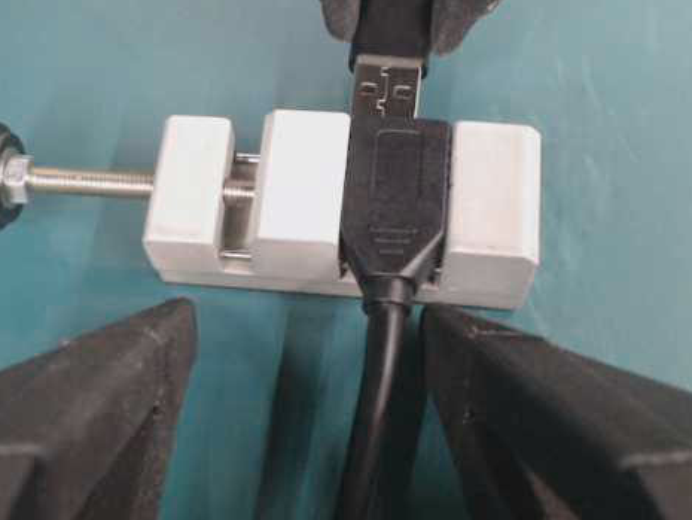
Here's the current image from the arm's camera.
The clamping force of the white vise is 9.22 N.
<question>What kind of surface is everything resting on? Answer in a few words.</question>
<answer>A flat teal surface</answer>
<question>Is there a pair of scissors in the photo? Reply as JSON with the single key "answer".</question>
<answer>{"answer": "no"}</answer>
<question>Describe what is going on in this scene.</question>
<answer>A white vise with a threaded metal screw grips a black cable connector on a teal surface. A metal USB plug meets the connector from the top, with dark gripping parts on either side of the plug's black body. Large dark gripper fingers are visible at the bottom of the view.</answer>
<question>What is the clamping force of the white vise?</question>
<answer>The clamping force of the white vise is 9.22 N.</answer>
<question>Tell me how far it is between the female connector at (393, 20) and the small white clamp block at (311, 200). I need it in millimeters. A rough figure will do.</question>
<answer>37</answer>
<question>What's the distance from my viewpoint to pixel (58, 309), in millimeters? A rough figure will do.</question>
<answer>178</answer>
